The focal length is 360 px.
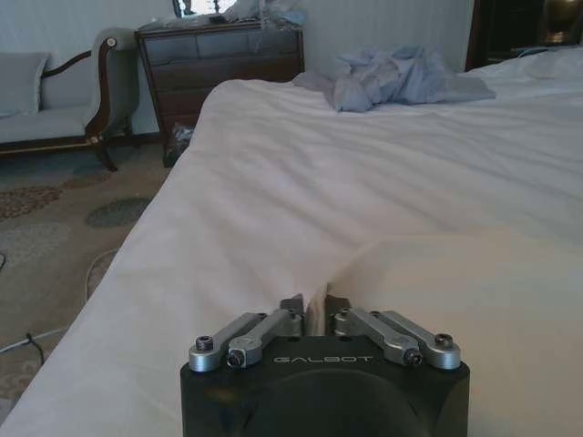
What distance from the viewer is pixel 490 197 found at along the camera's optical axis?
14.02 inches

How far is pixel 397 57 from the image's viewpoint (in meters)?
0.924

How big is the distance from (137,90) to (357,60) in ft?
7.876

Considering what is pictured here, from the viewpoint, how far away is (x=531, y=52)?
5.966 feet

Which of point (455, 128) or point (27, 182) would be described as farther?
point (27, 182)

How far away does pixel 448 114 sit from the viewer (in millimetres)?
694

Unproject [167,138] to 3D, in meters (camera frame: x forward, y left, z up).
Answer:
(2.645, 0.925, 0.624)

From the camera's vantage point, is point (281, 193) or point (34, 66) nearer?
point (281, 193)

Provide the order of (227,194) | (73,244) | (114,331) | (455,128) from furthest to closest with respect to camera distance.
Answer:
(73,244), (455,128), (227,194), (114,331)

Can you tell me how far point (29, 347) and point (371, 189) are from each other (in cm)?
113.7

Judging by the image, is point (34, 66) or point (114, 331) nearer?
point (114, 331)

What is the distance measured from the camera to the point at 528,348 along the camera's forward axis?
18.6 centimetres

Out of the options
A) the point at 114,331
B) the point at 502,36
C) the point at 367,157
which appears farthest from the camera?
the point at 502,36

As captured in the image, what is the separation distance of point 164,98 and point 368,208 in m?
2.540

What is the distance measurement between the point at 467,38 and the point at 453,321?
11.706 ft

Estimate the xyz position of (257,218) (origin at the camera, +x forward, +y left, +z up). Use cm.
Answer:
(34.2, 3.4, 0.4)

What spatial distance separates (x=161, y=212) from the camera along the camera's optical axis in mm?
369

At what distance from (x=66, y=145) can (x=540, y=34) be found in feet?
9.823

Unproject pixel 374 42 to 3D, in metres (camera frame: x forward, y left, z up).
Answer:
(2.931, -0.672, 1.485)

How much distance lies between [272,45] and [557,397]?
2664mm

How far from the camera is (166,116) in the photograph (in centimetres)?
258.1

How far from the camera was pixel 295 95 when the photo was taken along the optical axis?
3.353 feet

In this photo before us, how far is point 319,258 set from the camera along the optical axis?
0.936 ft
